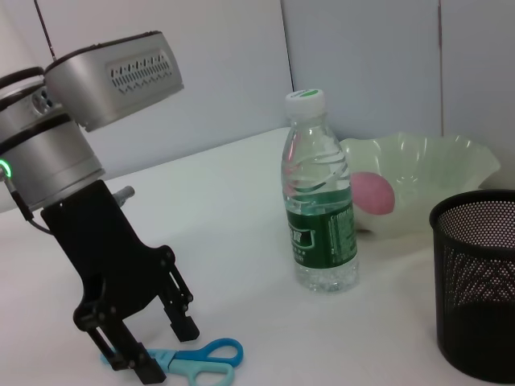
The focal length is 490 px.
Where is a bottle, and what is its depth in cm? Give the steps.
Pixel: (317, 195)
Edges: (307, 90), (327, 291)
Size in the image = √((327 - 307)² + (291 - 90)²) = 202 px
Physical size ≈ 17.9 cm
Distance = focal length · physical size / size in the image = 490 · 17.9 / 202 = 43.4 cm
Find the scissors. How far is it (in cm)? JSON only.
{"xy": [188, 363], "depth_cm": 37.8}
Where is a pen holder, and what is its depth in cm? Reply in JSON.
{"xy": [472, 223], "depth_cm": 35.4}
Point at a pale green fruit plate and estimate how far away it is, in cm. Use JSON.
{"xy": [426, 169], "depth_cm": 61.3}
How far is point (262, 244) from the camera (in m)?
0.55
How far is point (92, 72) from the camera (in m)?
0.30
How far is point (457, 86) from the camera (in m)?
0.58
